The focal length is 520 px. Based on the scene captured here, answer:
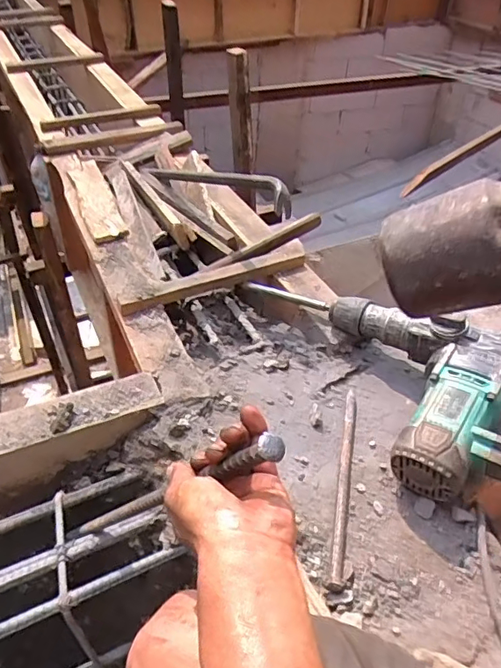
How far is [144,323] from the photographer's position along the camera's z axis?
79.0 centimetres

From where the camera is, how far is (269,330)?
869mm

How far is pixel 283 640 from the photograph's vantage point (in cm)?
26.4

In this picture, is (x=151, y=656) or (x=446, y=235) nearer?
(x=446, y=235)

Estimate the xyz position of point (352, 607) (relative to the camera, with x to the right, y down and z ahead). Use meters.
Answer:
(0.101, 0.269, 0.509)

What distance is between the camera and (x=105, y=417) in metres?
0.65

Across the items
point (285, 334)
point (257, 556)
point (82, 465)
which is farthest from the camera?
point (285, 334)

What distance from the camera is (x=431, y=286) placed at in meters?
0.16

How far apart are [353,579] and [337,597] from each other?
1.02 inches

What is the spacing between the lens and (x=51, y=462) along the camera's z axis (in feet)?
2.14

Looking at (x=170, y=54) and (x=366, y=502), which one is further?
(x=170, y=54)

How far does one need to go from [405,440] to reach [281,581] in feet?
1.04

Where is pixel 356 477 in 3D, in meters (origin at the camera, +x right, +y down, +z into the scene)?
(0.127, 0.172, 0.620)

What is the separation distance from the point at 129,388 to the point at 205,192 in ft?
1.75

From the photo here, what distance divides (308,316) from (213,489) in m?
0.51

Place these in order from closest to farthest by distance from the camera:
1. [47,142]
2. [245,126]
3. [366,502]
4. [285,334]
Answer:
[366,502] < [285,334] < [47,142] < [245,126]

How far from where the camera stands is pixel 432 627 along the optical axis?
1.648 ft

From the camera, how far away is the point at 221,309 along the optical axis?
3.292ft

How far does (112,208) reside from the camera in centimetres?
102.1

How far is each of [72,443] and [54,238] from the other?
1.00 m

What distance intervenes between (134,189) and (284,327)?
0.46 meters

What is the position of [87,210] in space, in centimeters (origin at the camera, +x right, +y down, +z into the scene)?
(-32.0, -24.3, 101.7)

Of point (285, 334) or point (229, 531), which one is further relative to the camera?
point (285, 334)
